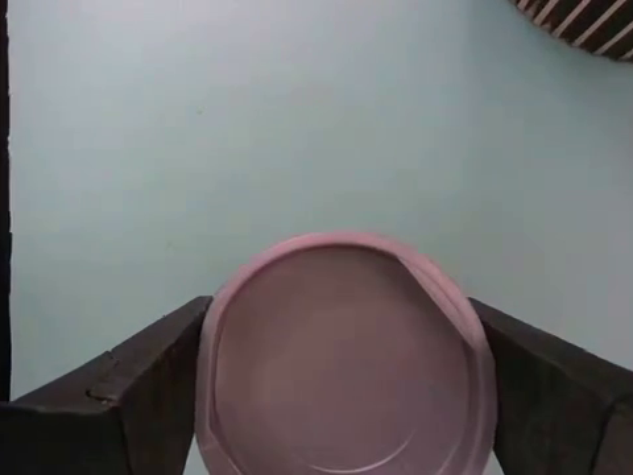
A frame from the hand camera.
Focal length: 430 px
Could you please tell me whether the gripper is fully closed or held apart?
Held apart, with an object between its fingers.
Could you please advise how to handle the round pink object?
Hold it gently by its sides.
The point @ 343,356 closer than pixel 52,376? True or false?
True.
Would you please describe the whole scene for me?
A round pink object with a raised rim sits at the bottom of the view, with dark gripper fingers on either side of it. Beneath it is a plain, pale surface. Part of a dark, ribbed object with a curved edge shows in the top right corner, and a dark strip runs along the left edge.
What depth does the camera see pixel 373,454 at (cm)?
8.6 cm.
